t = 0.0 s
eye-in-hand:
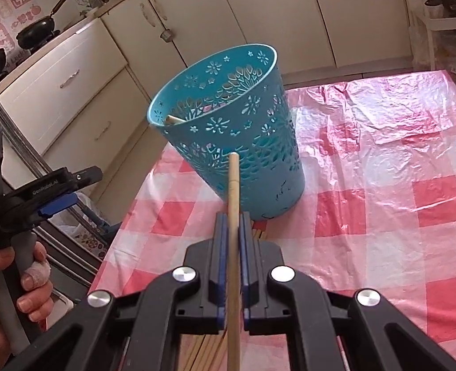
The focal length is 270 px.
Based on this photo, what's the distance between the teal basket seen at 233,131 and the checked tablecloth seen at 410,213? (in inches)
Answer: About 7.5 in
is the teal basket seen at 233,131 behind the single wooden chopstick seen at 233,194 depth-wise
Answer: Yes
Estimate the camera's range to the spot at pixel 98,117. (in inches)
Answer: About 49.6 in
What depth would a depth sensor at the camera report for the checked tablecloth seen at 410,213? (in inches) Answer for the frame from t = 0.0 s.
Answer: About 8.8 in
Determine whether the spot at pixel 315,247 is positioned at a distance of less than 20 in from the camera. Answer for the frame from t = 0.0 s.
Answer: Yes
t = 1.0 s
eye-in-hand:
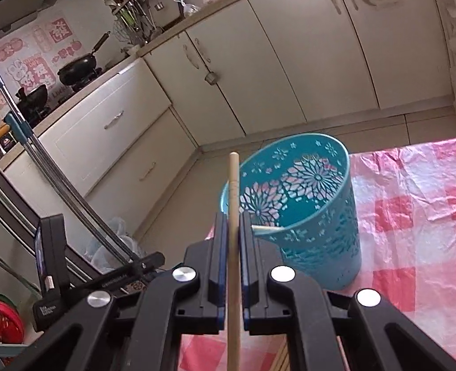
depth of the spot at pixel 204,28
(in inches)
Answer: About 43.3 in
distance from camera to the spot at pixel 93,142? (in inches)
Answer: About 44.0 in
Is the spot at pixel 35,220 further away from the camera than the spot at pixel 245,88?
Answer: No
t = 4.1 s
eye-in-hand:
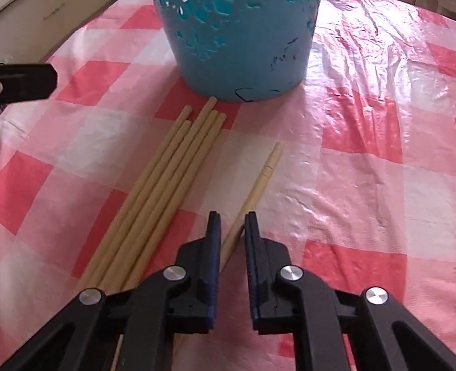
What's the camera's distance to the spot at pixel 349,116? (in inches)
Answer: About 6.3 in
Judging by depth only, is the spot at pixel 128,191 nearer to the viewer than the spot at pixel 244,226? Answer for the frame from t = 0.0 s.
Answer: No
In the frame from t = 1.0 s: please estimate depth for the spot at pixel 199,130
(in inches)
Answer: About 63.2 in
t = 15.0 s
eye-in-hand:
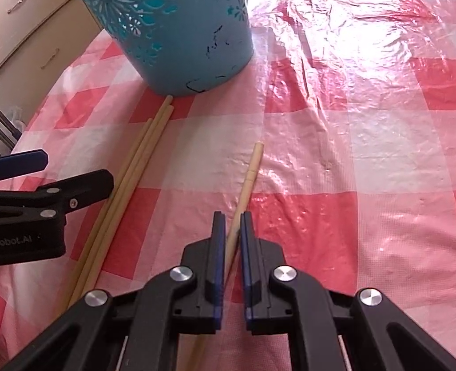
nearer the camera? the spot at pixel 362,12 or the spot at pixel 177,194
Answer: The spot at pixel 177,194
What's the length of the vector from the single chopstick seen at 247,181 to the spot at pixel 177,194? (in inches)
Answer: About 1.6 in
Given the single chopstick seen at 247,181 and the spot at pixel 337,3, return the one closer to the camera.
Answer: The single chopstick seen at 247,181
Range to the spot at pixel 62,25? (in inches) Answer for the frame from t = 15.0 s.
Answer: About 38.8 in
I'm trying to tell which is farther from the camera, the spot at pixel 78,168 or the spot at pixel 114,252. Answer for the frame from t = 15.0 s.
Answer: The spot at pixel 78,168
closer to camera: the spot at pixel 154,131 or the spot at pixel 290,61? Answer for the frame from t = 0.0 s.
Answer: The spot at pixel 290,61
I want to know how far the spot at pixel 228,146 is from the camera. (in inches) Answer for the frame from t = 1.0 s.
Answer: About 63.7 in
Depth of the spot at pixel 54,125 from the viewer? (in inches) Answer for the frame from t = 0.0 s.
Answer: About 40.1 in
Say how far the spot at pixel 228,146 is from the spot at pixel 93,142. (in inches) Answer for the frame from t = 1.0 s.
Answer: About 31.1 in
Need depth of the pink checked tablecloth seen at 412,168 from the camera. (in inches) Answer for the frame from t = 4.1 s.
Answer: About 5.4 in
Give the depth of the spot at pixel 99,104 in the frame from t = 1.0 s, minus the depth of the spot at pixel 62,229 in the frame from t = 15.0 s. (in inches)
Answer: 40.8 in
